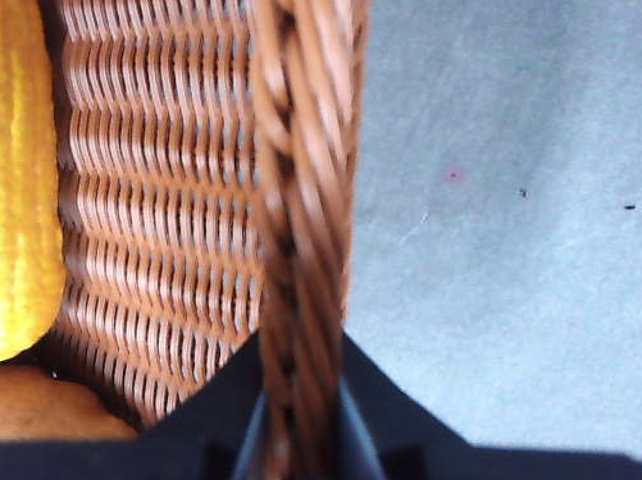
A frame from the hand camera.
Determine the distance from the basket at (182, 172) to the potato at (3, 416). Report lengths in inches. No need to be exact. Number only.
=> 4
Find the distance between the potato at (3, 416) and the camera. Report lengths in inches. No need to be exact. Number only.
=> 8
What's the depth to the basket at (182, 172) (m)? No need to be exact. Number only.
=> 0.17
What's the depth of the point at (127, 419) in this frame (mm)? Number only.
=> 202
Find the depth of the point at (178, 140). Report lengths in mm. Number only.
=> 171
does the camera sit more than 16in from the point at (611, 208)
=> nope
